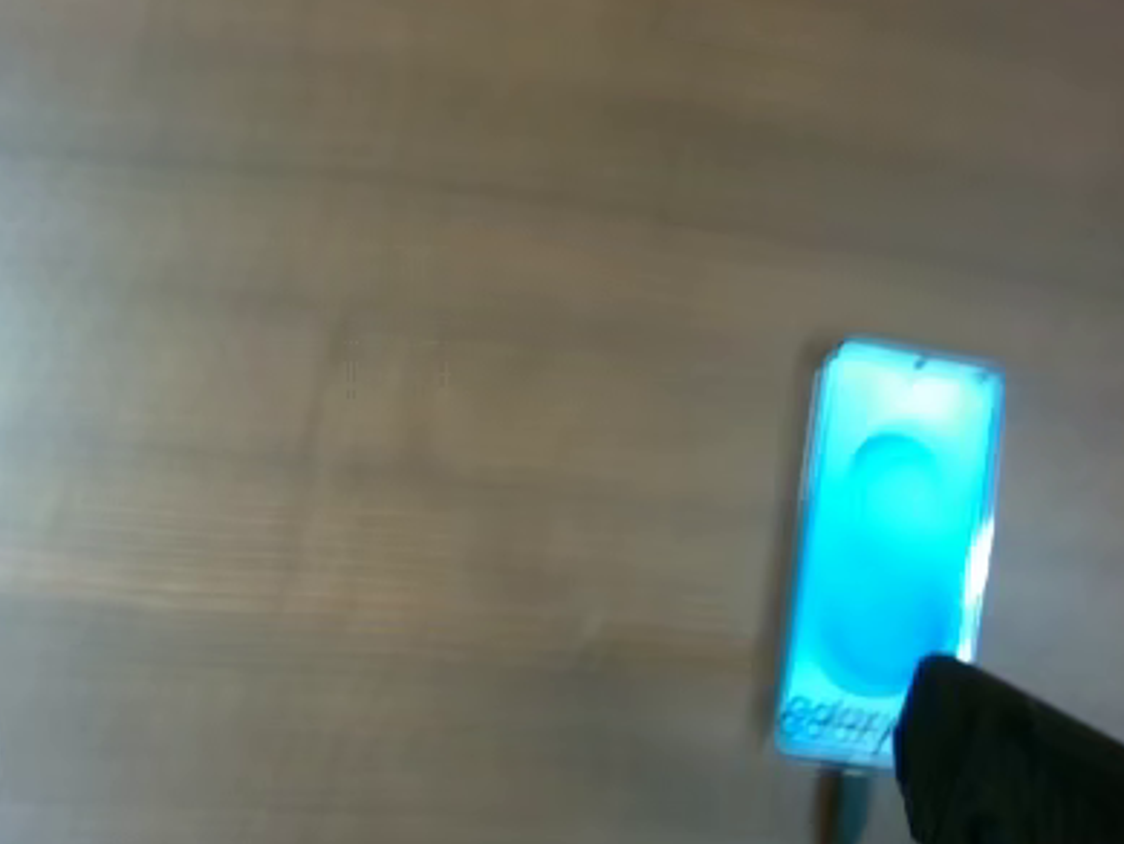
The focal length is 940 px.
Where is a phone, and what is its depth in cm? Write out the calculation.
Location: (897, 498)
Endpoints: (869, 764), (913, 350)
Size in the image = √((913 - 869)² + (764 - 350)²) = 416 px
Real size ≈ 14.9 cm
Distance = focal length · real size / size in the image = 940 · 14.9 / 416 = 33.7 cm
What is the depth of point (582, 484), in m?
0.329
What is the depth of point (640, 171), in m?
0.342
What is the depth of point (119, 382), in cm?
30.9
